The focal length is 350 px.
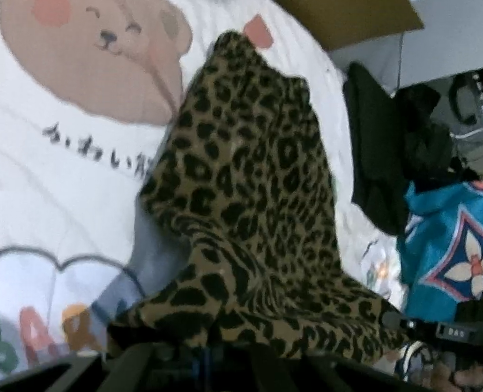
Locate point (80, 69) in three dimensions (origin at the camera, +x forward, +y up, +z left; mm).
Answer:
(234, 105, 123)

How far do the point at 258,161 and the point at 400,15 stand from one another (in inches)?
15.16

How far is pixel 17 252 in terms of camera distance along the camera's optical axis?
6.96 inches

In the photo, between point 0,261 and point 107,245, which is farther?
point 107,245

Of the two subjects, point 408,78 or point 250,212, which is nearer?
point 250,212

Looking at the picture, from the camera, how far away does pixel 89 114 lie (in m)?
0.237

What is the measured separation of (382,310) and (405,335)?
0.163ft

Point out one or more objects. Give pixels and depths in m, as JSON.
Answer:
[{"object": "blue patterned garment", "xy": [456, 252], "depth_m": 0.570}, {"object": "leopard-print garment", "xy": [256, 215], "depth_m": 0.321}]

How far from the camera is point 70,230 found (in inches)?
8.25

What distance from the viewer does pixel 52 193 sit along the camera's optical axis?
0.205m

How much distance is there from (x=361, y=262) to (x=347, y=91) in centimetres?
30.3

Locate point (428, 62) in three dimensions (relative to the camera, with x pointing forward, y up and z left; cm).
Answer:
(61.6, 30.0, -40.8)

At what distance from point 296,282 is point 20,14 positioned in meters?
0.358

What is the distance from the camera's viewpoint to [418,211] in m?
0.653

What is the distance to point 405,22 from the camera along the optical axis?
1.525ft

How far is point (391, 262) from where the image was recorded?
0.618 metres

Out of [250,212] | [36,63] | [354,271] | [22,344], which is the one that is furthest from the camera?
[354,271]

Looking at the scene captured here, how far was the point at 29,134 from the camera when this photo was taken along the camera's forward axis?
0.648 ft
